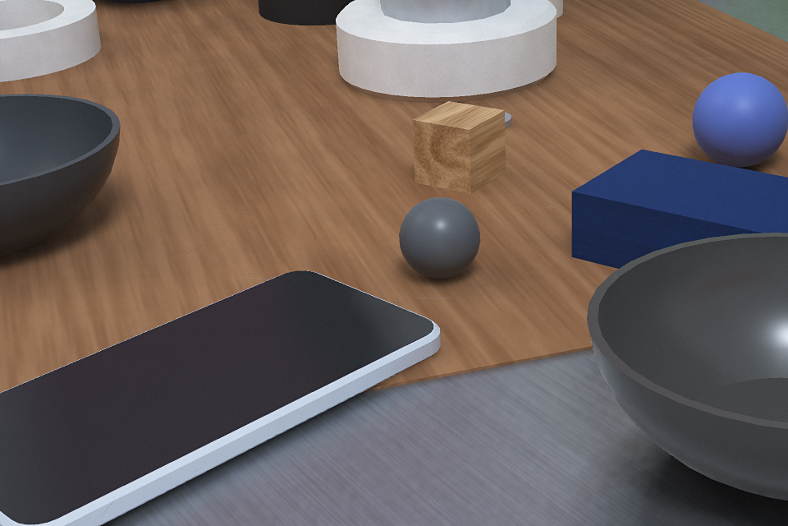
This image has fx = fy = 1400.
hey which is further back, the cube at [459, 146] or the ball at [439, 237]

The cube.

whats closer to the camera the spot at [8, 478] or the spot at [217, 331]

The spot at [8, 478].

Any idea how far the cube at [459, 146] is from the ball at [439, 237]? (Unit: inches)

Roughly 3.8 inches.

Is it the spot at [215, 277] or the spot at [98, 412] that's closer to the camera?

The spot at [98, 412].

Tell me the distance from the viewpoint to the spot at [267, 382]. (Unit: inches)

Roughly 17.0 inches.

Could you estimate how far the spot at [625, 196] is from the camera? (Unit: inches)

Roughly 20.0 inches.

depth from camera for the spot at [64, 362]
(Unit: inches)

Roughly 18.4 inches.

